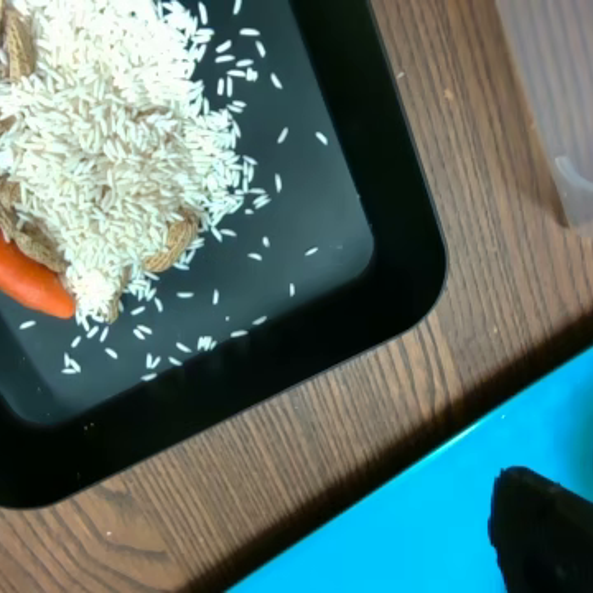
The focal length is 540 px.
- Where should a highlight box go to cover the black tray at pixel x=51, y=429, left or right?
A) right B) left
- B
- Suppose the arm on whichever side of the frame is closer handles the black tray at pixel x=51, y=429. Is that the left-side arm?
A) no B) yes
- B
